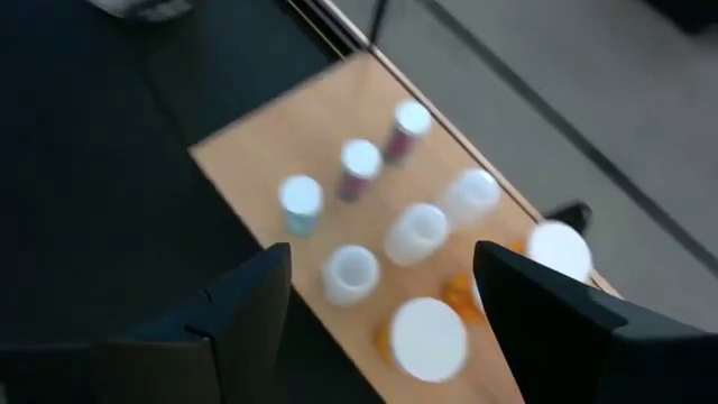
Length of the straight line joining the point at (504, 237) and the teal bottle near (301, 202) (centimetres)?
Close to 18.0 centimetres.
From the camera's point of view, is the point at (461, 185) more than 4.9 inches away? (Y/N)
Y
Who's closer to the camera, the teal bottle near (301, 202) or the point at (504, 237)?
The teal bottle near (301, 202) is closest.
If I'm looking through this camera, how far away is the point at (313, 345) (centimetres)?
That's 29.6 centimetres.
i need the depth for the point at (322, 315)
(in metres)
0.263 metres.
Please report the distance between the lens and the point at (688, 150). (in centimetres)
Depth: 158.9 centimetres.
